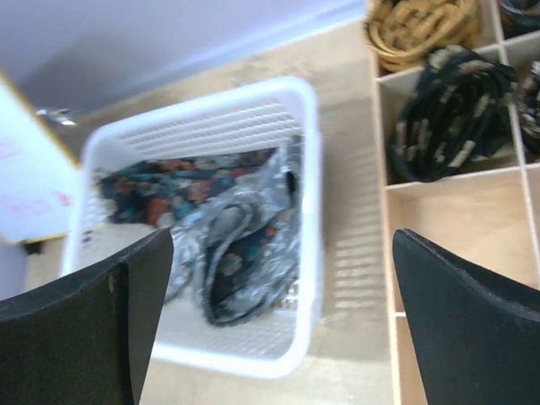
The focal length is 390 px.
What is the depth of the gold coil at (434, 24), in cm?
35.3
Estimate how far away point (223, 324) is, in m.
0.43
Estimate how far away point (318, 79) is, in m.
0.48
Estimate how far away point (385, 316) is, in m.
0.37
